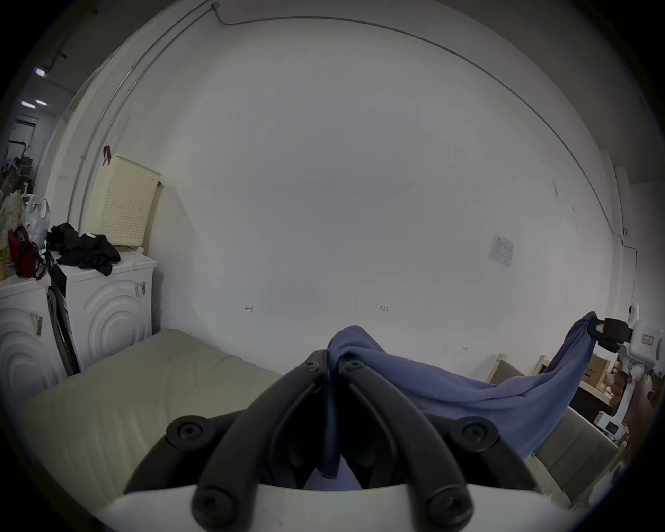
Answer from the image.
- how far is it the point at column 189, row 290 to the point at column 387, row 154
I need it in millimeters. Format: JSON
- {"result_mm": 1301}
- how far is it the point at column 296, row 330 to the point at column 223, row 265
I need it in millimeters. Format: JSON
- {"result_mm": 501}
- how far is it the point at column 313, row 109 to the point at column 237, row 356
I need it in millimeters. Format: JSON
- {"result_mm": 1431}
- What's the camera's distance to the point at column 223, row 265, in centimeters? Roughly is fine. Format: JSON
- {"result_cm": 91}
